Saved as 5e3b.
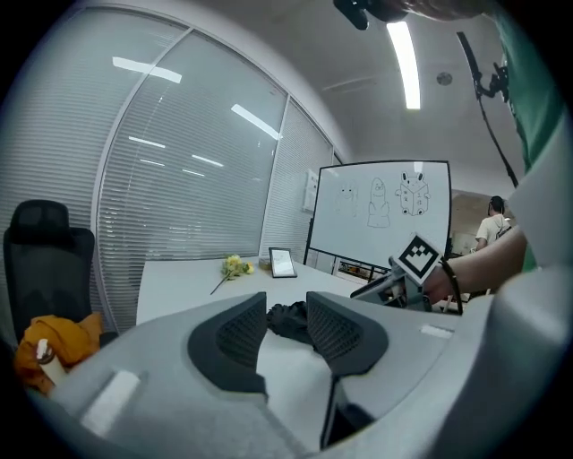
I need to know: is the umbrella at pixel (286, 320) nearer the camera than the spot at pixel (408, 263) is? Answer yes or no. no
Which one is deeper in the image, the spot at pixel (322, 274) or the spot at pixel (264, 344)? the spot at pixel (322, 274)
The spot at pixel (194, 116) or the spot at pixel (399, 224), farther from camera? the spot at pixel (399, 224)
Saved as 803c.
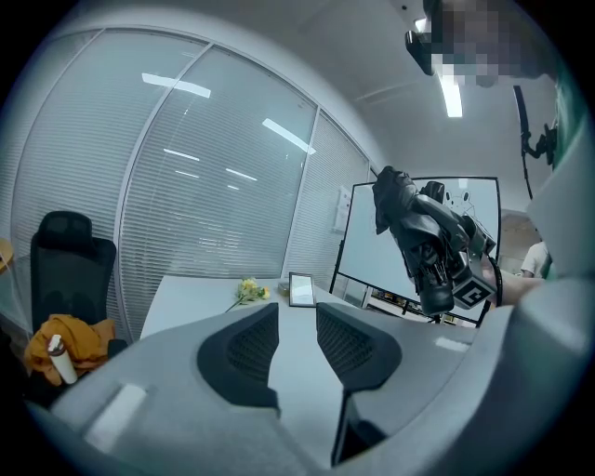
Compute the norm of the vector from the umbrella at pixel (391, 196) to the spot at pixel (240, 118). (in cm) around 104.3 cm
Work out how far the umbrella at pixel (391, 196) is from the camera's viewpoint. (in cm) around 21.4 cm
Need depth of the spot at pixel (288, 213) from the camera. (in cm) around 107.9 cm
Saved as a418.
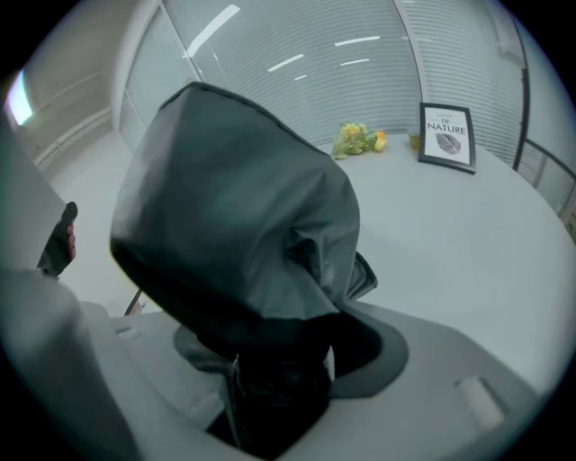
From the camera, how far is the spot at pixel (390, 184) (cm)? around 23.4 cm
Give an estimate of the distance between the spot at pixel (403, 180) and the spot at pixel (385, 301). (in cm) around 25.2 cm
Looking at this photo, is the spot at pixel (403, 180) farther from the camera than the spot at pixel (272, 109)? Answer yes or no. no
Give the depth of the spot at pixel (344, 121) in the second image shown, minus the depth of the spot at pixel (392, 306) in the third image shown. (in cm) 129.7 cm
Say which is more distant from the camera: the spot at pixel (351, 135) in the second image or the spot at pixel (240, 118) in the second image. the spot at pixel (351, 135) in the second image
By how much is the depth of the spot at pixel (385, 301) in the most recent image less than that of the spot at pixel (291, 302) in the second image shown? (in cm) 57.6 cm
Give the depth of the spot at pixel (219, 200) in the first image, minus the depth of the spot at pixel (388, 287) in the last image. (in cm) 70.9 cm
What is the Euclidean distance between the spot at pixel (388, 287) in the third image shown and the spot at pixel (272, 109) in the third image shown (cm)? around 87.8 cm
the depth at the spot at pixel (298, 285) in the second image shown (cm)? around 77.5 cm
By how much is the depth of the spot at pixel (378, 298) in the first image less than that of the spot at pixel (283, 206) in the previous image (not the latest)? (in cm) 83.2 cm
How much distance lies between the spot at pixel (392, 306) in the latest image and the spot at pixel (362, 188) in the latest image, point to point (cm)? around 22.4 cm
